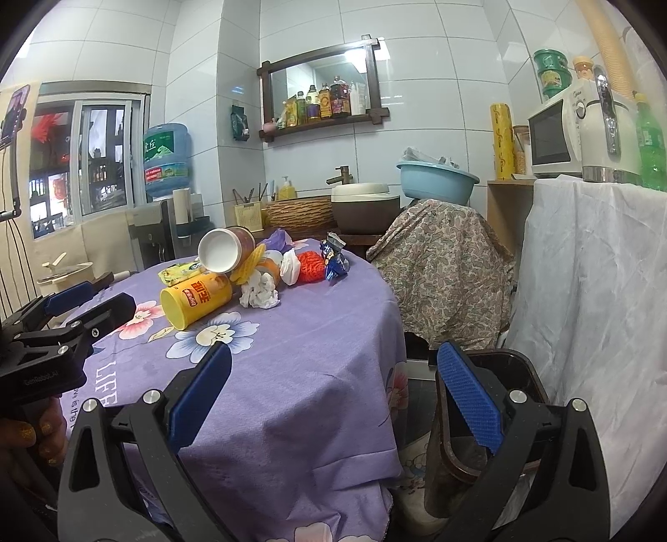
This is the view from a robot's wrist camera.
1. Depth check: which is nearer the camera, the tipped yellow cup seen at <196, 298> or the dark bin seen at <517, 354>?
The tipped yellow cup.
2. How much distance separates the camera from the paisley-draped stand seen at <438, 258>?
85.0 cm.
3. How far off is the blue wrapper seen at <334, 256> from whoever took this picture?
45.5 cm.
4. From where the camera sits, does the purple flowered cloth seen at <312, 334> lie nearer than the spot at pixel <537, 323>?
Yes.
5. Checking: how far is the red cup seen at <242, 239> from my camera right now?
35.9 cm.
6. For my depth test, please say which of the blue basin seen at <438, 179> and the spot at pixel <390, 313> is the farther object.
The blue basin seen at <438, 179>.
